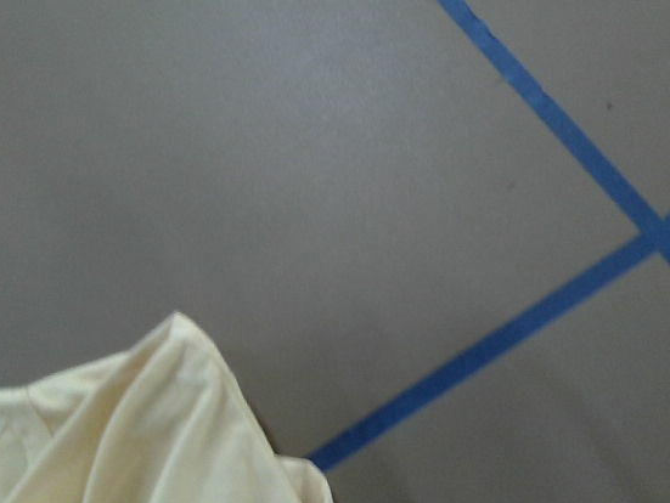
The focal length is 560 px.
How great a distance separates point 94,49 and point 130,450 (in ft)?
0.68

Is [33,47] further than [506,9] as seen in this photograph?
Yes

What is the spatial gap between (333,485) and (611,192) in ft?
0.56

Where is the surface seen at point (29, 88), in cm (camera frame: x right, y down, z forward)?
(-16.6, -8.9, 30.1)

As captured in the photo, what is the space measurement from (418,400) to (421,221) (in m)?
0.08

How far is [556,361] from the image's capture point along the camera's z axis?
0.23 meters

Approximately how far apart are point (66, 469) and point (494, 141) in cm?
23.8

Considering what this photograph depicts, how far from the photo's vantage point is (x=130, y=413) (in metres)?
0.23

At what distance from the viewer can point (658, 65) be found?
250 millimetres

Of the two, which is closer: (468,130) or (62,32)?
(468,130)

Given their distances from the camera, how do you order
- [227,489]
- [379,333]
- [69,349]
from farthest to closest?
1. [69,349]
2. [379,333]
3. [227,489]

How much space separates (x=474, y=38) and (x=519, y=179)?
72mm

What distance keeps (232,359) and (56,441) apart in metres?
0.08

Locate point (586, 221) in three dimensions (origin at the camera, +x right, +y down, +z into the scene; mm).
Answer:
(106, -13, 241)

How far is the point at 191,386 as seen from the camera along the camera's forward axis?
23.6cm

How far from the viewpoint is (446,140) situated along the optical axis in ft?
0.85

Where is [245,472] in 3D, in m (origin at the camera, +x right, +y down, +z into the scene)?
(-0.036, 0.088, 0.223)

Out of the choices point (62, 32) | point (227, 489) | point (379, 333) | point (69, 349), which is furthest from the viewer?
point (62, 32)

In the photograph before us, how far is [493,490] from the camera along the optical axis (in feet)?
0.73

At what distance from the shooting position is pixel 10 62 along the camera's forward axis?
12.09 inches

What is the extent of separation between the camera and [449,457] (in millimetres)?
229

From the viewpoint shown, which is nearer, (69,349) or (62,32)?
(69,349)

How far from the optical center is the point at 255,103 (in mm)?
278
